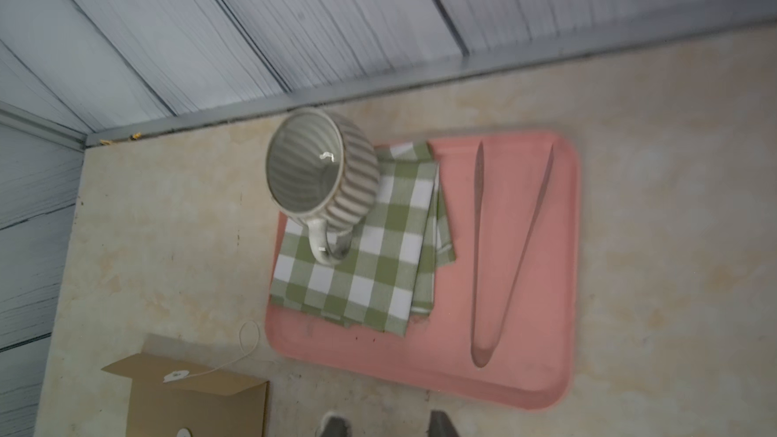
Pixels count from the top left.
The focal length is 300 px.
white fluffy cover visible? No.
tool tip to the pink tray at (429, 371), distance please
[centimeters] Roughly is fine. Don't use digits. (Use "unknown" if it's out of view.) Nineteen centimetres.
